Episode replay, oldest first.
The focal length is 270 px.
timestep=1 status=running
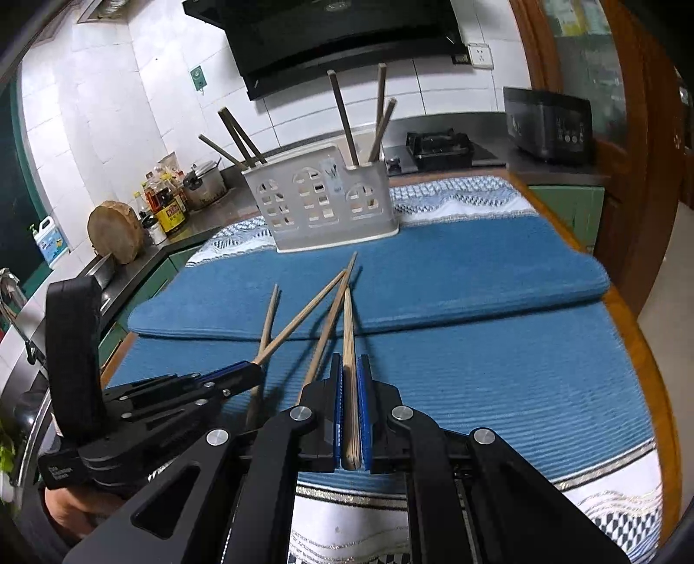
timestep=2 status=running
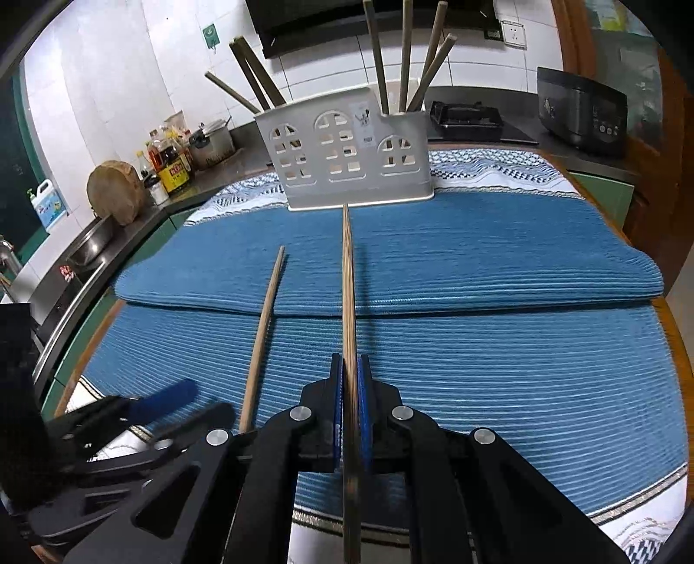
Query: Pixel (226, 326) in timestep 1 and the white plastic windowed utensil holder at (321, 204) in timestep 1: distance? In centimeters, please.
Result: 20.0
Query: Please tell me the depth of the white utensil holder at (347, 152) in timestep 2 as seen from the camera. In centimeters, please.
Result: 26.4
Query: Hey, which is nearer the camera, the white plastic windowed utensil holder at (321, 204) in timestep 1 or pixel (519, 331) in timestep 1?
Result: pixel (519, 331) in timestep 1
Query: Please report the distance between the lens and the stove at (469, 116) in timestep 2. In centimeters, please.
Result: 60.9
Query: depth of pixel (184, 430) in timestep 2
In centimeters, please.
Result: 10.3
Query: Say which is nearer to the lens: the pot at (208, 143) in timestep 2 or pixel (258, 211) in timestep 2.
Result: pixel (258, 211) in timestep 2
